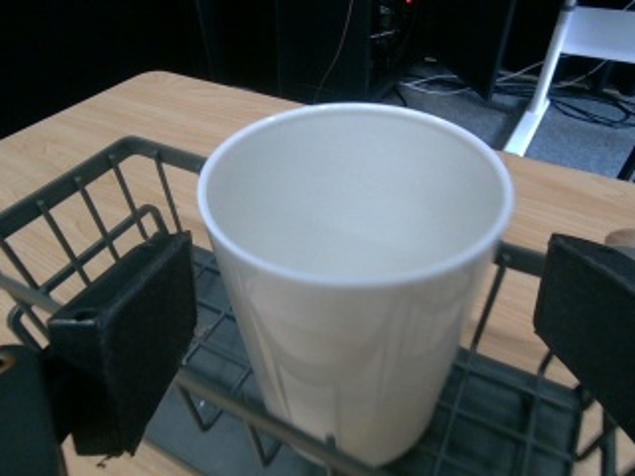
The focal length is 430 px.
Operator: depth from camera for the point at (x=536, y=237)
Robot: 30.0 cm
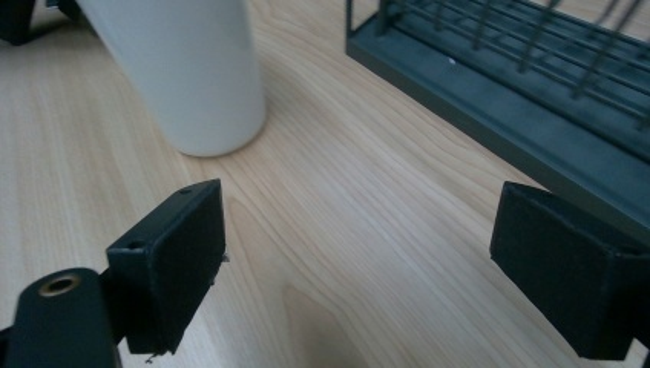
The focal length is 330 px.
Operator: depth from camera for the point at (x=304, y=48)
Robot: 27.2 cm
